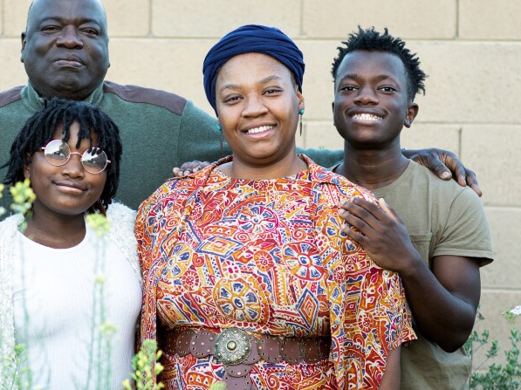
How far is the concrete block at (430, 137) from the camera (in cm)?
522.7
